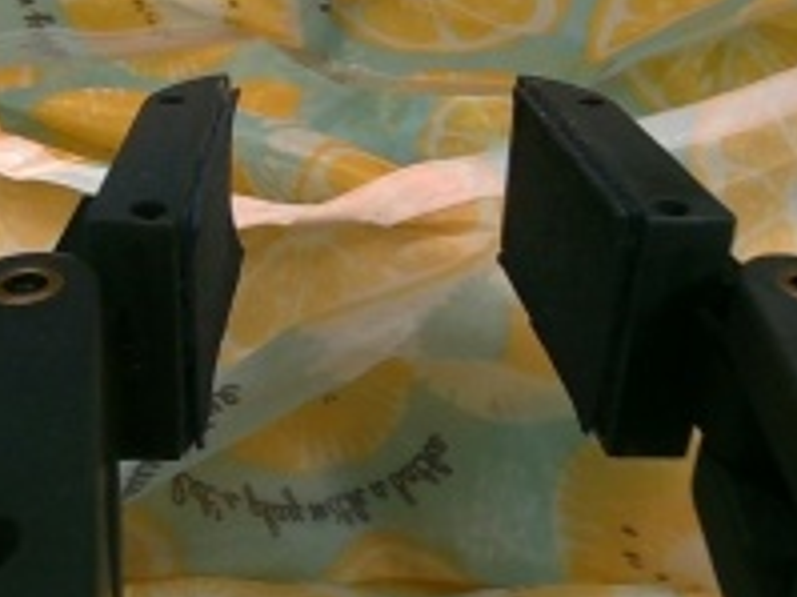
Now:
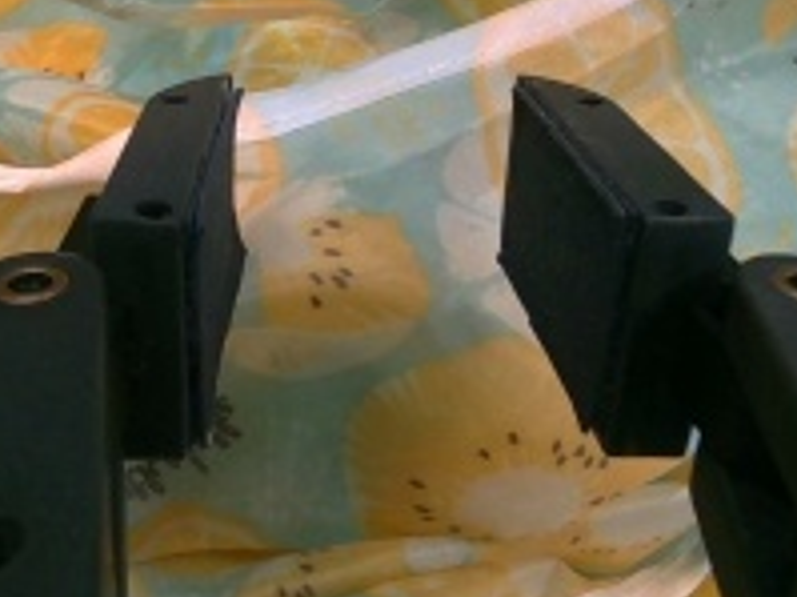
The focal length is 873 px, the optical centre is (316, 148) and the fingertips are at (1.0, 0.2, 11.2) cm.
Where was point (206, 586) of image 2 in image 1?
out of view
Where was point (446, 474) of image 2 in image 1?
[660, 524]
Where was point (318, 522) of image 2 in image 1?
[522, 561]
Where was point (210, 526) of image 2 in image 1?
[413, 556]
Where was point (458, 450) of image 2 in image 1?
[675, 502]
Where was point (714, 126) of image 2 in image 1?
out of view
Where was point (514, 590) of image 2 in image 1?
out of view
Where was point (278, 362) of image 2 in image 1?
[496, 406]
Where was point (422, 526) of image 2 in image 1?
[629, 573]
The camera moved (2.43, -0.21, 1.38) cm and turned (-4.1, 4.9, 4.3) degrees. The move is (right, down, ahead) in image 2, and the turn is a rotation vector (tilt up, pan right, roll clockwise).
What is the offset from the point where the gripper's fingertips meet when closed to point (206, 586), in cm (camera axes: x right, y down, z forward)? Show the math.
In image 1: out of view, so can't triangulate
Depth by eye: about 11.8 cm
Right of the camera = (x - centre x) * depth / focal length = (206 - 316) * 11.8 / 873 = -1.5 cm
Down from the camera = (y - centre y) * depth / focal length = (586 - 148) * 11.8 / 873 = 5.9 cm
Offset = (right, down, depth) - fingertips = (-1.5, 5.9, 11.8) - (1.0, 0.2, 11.2) = (-2.5, 5.7, 0.6) cm
Between the fingers? no
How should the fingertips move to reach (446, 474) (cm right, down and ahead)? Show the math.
In image 1: (660, 524)
Lens distortion: small
Corrected for the turn = (660, 524) rotated by (4.1, -4.9, -4.3) degrees = (592, 420)
Shift in x = 592 - 446 = 146 px
Pixels from centre = 592 - 316 = 276 px
Depth = (focal length * move right - pixels from centre * move ahead) / shift = (873 * 2.43 - 276 * 1.38) / 146 = (2121.39 - 380.88) / 146 = 1740.51 / 146 = 11.9 cm
Right of the camera = (x - centre x) * depth / focal length = (446 - 316) * 11.9 / 873 = 1.8 cm
Down from the camera = (y - centre y) * depth / focal length = (474 - 148) * 11.9 / 873 = 4.4 cm
Offset = (right, down, depth) - fingertips = (1.8, 4.4, 11.9) - (1.0, 0.2, 11.2) = (0.8, 4.2, 0.7) cm
Between the fingers? no
